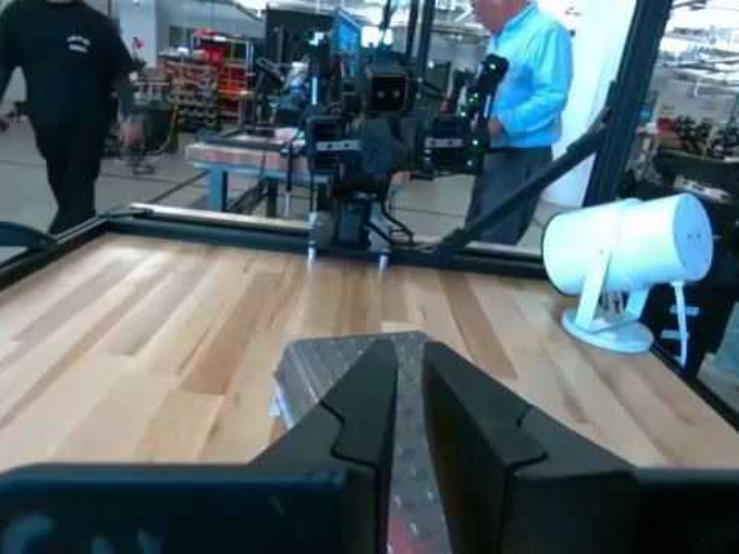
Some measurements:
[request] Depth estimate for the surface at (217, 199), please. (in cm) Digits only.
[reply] 174.3
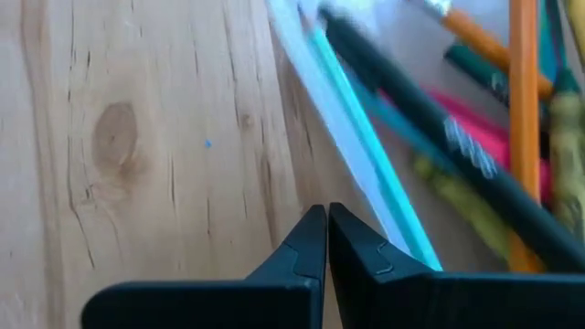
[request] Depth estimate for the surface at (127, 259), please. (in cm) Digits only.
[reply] 10.3
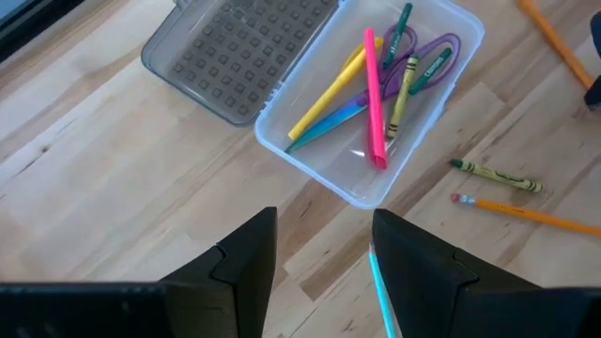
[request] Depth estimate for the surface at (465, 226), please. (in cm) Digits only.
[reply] 29.2
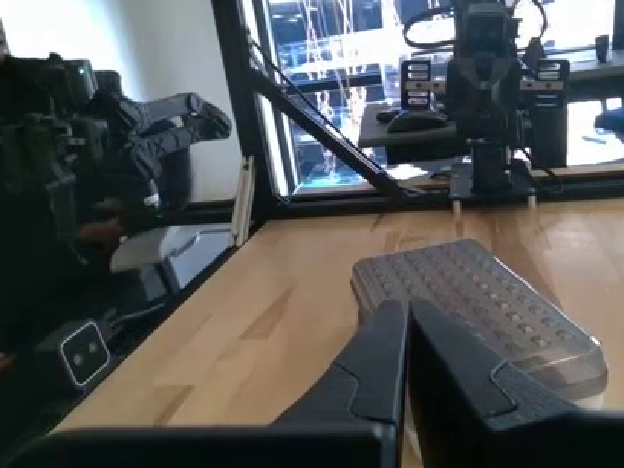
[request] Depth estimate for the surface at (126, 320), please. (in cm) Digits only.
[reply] 51.9
